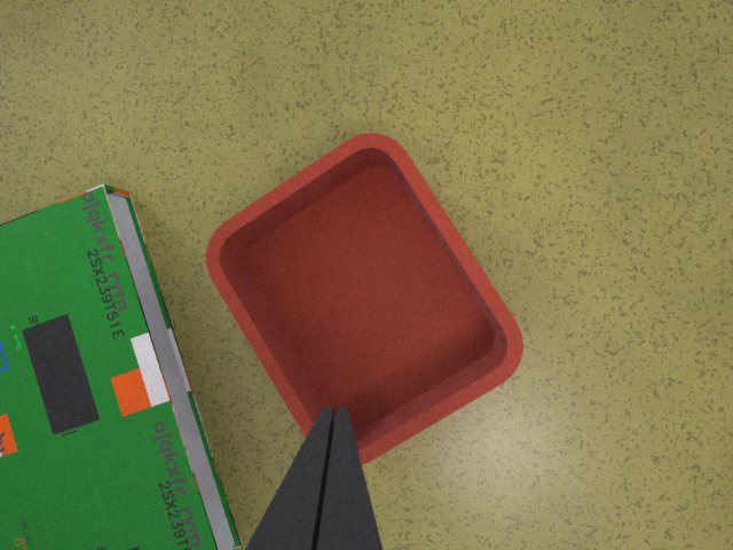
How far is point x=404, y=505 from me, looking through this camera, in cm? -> 17.4 cm
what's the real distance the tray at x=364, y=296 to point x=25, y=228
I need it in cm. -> 13.5 cm
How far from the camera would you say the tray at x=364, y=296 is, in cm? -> 17.4 cm
